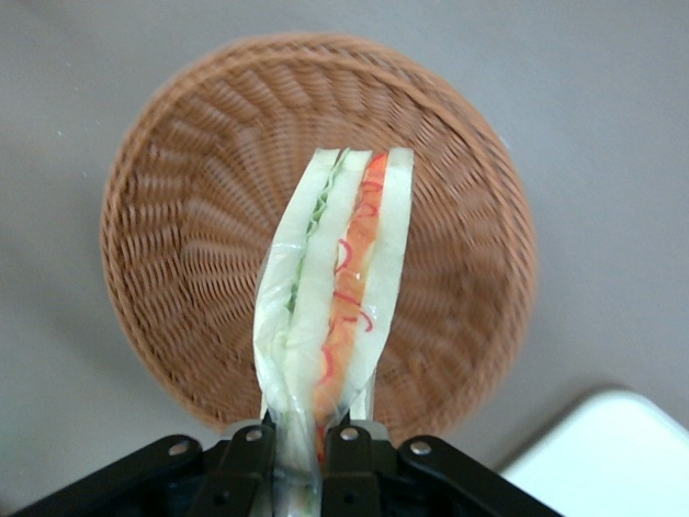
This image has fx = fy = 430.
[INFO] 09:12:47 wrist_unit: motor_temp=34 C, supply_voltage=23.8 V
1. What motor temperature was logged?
34 C
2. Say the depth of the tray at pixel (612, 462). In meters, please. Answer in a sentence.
From where the picture was taken, the tray at pixel (612, 462) is about 0.336 metres away.
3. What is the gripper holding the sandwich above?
A woven basket
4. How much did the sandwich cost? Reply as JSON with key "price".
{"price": "can't tell from the photo"}
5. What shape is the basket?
Round
